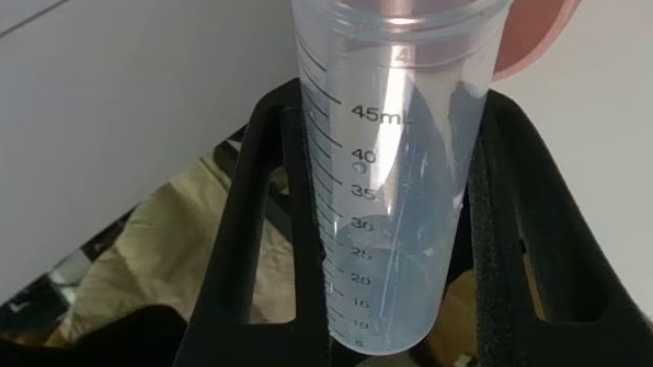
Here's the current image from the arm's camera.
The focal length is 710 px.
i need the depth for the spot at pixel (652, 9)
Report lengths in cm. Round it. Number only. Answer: 27
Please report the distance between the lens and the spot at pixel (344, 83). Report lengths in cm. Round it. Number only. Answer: 10
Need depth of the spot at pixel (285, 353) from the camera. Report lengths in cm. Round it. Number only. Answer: 8
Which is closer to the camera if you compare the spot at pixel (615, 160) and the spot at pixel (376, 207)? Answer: spot at pixel (376, 207)
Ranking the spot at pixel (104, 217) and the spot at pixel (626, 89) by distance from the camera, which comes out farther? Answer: spot at pixel (104, 217)
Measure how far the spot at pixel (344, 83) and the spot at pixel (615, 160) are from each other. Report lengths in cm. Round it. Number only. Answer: 27
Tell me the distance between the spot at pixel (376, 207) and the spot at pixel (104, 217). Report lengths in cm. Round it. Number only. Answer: 63
